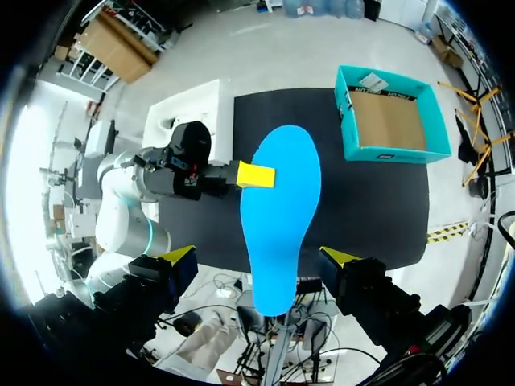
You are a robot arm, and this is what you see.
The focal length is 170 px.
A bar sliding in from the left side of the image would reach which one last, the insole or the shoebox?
the shoebox

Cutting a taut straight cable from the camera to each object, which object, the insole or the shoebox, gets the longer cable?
the shoebox

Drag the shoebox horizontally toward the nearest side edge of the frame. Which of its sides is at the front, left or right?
right

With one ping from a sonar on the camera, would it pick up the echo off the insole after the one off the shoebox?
no

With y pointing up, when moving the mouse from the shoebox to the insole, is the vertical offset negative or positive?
negative

